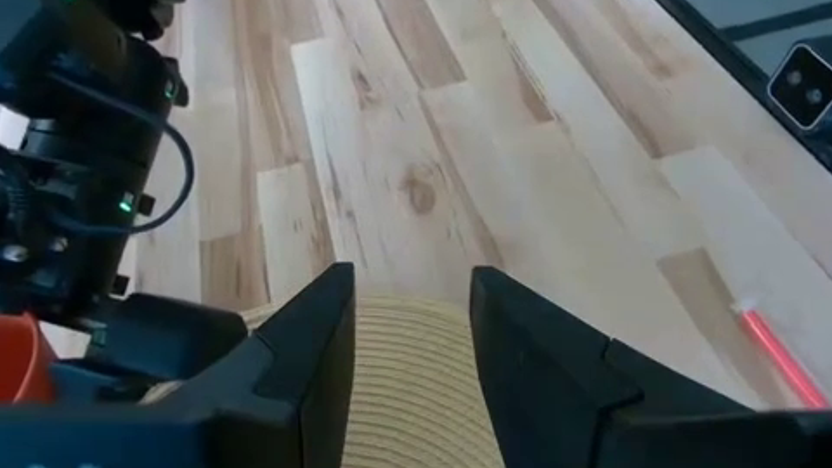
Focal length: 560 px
Judging by eye, the red stick seen at <775, 357> is 29.4 cm from the camera.
To line up on the red stick seen at <775, 357>, the camera view shows the gripper should go down.
Centering the tool tip on the red stick seen at <775, 357> calls for a sideways translation of 20.3 cm right.
